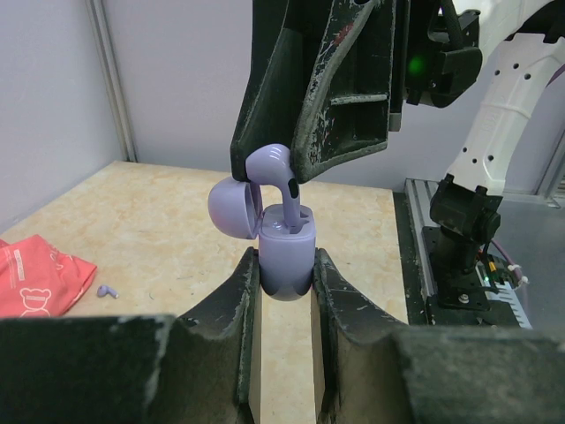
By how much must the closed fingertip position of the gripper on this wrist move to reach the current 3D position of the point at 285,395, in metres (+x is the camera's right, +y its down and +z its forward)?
(-0.003, 0.180, 0.225)

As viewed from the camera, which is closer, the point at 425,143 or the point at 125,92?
the point at 425,143

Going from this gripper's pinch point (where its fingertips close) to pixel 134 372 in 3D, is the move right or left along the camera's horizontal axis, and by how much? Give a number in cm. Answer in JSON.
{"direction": "left", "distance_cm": 1.6}

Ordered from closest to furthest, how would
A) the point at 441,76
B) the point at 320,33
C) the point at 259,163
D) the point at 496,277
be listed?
1. the point at 259,163
2. the point at 320,33
3. the point at 441,76
4. the point at 496,277

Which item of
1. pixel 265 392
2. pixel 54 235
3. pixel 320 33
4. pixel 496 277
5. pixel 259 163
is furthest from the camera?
pixel 54 235

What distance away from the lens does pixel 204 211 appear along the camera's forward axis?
69.0 cm

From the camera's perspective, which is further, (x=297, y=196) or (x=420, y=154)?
(x=420, y=154)

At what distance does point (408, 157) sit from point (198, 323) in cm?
79.8

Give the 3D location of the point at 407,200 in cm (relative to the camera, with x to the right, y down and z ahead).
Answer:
(26.5, -2.5, 75.7)

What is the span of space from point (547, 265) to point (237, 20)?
2.432 ft

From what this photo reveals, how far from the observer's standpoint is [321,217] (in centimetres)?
67.8

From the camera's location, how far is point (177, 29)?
752mm

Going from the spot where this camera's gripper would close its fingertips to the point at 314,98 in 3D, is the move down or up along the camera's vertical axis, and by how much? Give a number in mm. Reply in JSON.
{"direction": "up", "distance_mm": 57}

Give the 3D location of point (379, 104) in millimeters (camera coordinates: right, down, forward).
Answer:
(43, -50, 161)

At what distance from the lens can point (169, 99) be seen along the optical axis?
0.842 m

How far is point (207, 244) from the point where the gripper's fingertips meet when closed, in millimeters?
474

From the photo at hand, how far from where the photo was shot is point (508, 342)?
0.033m

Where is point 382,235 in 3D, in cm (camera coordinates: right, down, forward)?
(17.5, 4.2, 63.2)

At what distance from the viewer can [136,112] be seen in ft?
2.889

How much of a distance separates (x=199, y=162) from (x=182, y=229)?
325 mm

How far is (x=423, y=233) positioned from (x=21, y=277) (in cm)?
61.3

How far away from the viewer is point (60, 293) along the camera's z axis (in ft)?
1.465

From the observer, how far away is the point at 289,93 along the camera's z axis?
140mm

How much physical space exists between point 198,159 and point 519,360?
927 millimetres

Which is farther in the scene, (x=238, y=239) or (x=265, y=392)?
(x=238, y=239)

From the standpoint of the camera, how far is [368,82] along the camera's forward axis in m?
0.159

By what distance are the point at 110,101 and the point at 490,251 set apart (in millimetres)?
902
